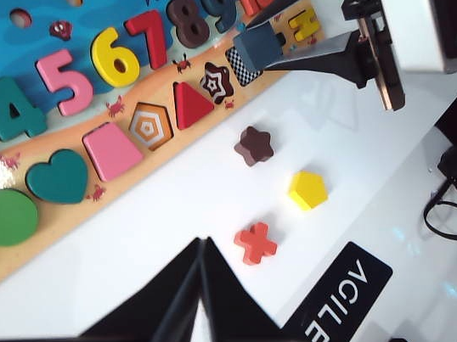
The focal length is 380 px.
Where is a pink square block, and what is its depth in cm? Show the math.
Pixel: (112, 152)
Endpoints: (98, 127), (124, 172)
Apparent size = sqrt((124 - 98)^2 + (172 - 127)^2) = 52 px
Actual size ≈ 3.7 cm
Distance from the camera = focal length * actual size / apparent size = 380 * 3.7 / 52 = 27.0 cm
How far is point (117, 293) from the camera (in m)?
0.28
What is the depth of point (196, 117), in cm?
33.3
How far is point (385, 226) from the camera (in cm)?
47.6
